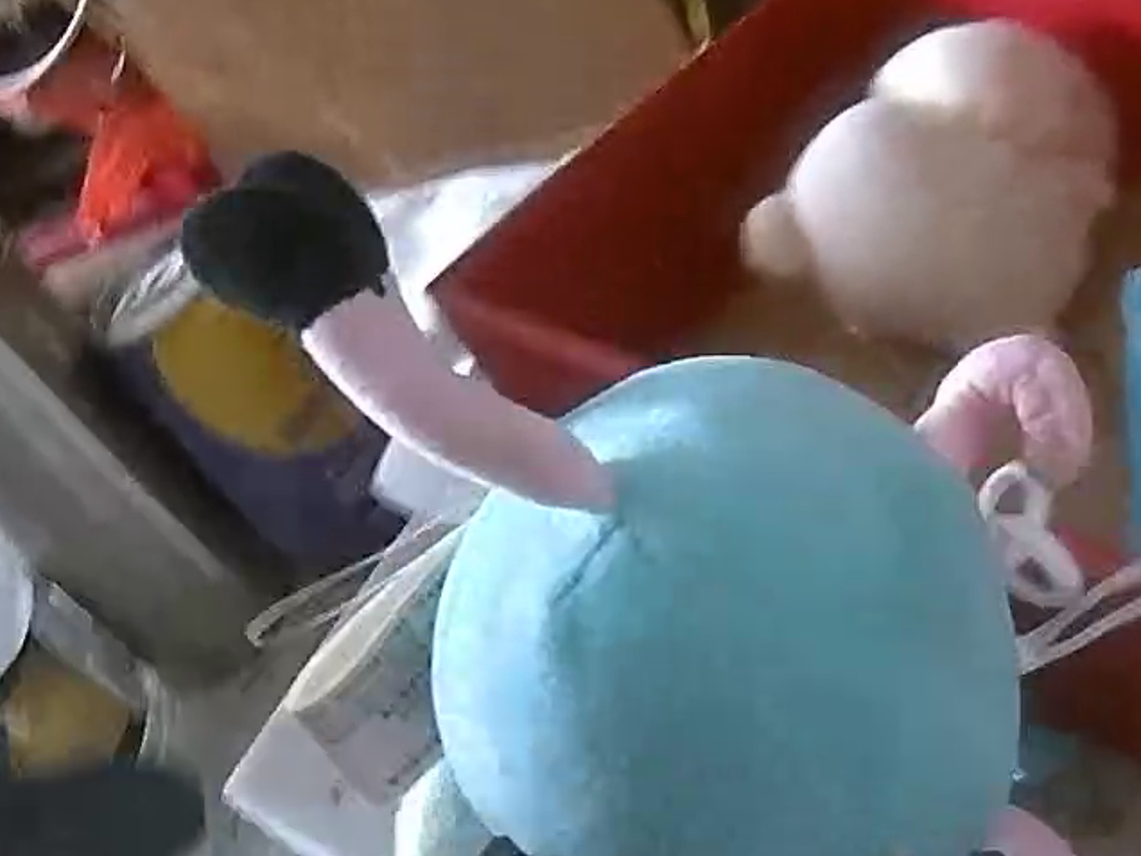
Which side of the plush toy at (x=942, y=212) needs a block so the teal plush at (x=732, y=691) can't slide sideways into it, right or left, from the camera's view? Left.
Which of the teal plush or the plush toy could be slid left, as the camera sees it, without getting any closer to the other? The teal plush.
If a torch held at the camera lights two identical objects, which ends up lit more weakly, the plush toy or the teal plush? The plush toy.
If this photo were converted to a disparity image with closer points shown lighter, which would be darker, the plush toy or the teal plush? The plush toy.
